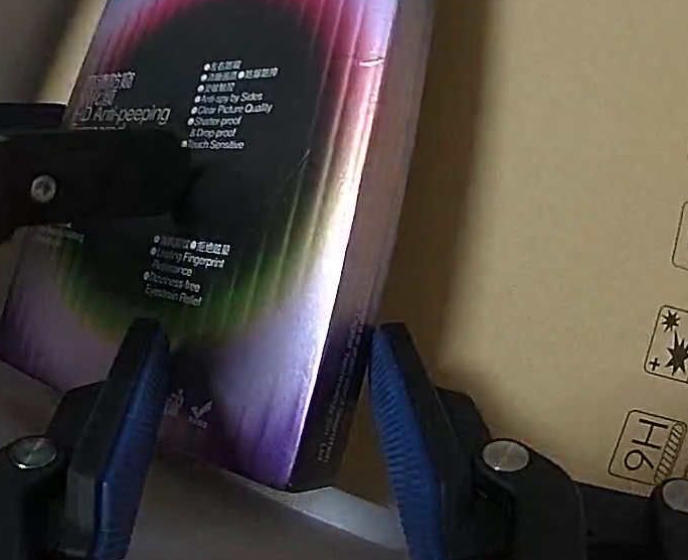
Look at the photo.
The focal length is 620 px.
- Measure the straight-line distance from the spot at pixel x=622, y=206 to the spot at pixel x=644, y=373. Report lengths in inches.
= 1.7
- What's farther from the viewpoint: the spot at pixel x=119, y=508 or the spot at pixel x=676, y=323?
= spot at pixel x=676, y=323
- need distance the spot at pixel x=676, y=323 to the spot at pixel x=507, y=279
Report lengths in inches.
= 1.9
